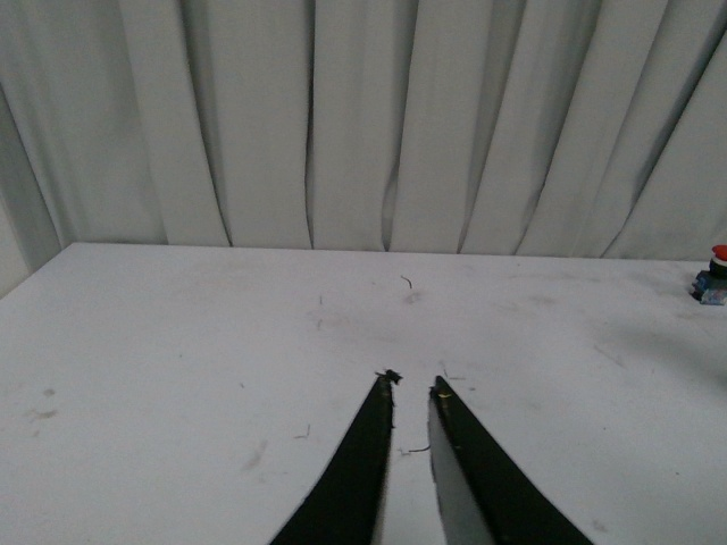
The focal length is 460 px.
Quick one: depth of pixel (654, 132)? ~0.575 m.
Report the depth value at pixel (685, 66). ~0.530 m.
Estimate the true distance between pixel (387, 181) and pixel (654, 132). ~0.347 m.
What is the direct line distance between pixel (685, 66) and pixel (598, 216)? ~0.205 m.
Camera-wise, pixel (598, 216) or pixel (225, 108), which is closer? Pixel (225, 108).
